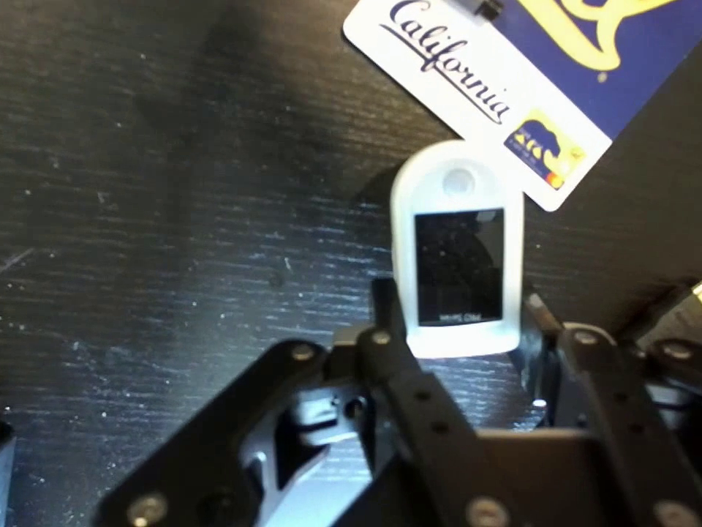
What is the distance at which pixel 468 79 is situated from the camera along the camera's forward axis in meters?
0.167

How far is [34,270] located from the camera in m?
0.170

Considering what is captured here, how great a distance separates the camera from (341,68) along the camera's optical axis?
0.162 meters

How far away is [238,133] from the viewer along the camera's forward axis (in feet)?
0.539

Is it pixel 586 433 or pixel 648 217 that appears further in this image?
pixel 648 217

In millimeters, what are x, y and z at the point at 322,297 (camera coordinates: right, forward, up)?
(-10, 185, -12)

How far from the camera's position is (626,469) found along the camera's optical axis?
7.7 centimetres

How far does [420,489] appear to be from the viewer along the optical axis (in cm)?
7.8

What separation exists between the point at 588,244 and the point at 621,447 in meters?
0.120

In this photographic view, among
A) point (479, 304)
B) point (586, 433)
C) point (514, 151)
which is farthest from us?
point (514, 151)

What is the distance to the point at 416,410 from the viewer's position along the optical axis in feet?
0.306

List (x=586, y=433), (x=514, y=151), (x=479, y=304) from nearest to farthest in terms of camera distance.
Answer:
(x=586, y=433), (x=479, y=304), (x=514, y=151)

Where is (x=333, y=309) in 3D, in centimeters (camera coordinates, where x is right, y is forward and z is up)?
(-0.6, 18.7, -1.6)

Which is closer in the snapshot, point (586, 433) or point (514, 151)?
point (586, 433)

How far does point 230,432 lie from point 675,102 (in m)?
0.174

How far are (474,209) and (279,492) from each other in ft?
0.291

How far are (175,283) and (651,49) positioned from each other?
0.171m

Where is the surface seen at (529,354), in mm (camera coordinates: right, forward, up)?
(51, 152, -26)

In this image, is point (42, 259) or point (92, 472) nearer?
point (42, 259)

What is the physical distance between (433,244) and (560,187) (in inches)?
2.35

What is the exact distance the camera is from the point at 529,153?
17.6 cm

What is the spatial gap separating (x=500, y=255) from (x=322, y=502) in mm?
127

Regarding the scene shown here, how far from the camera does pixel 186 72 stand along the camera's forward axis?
6.19 inches
